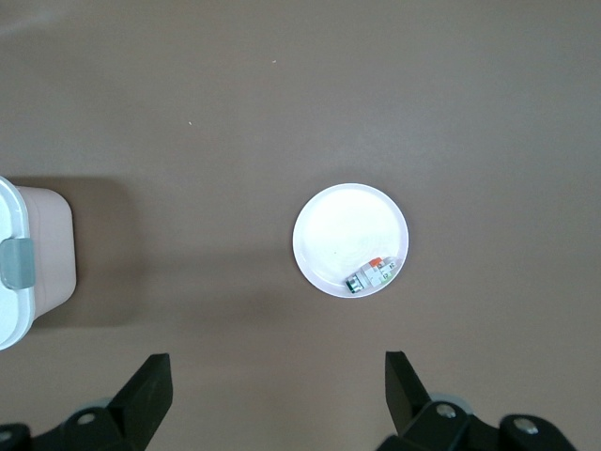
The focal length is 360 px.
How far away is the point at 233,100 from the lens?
586mm

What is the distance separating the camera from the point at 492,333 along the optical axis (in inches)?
23.86

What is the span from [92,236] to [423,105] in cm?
59.0

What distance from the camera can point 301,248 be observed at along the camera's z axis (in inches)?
23.46

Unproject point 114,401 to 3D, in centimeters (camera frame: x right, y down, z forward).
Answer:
(-6.0, 5.5, 11.4)

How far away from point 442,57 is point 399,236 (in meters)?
0.29

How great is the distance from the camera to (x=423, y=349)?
0.61 metres

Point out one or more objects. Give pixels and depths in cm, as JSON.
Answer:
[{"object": "pink plate", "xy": [343, 230], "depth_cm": 59.7}, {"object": "white box", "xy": [28, 263], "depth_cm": 47.0}]

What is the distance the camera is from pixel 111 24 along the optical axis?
58.3 centimetres

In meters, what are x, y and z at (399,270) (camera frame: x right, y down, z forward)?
(0.155, 0.069, 0.580)

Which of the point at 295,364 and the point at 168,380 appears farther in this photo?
the point at 295,364

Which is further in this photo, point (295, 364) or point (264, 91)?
point (295, 364)

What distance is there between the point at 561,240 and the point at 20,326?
2.651 ft

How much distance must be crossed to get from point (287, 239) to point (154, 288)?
245mm

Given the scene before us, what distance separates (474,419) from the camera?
0.10m

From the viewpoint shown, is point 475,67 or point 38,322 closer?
point 475,67

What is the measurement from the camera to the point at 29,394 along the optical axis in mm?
643

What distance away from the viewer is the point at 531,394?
0.61 metres
